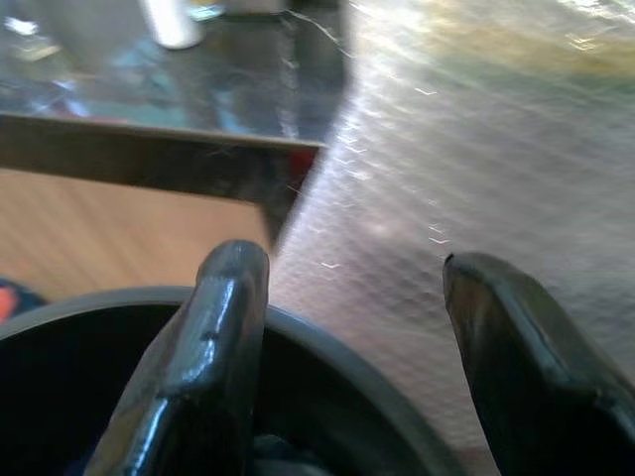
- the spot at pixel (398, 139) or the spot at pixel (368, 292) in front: the spot at pixel (398, 139)
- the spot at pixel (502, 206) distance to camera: 13 cm
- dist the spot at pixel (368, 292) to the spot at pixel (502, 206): 7 cm
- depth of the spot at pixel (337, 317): 20 cm
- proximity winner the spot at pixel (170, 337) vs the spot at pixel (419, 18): the spot at pixel (170, 337)
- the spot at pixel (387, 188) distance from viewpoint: 15 cm
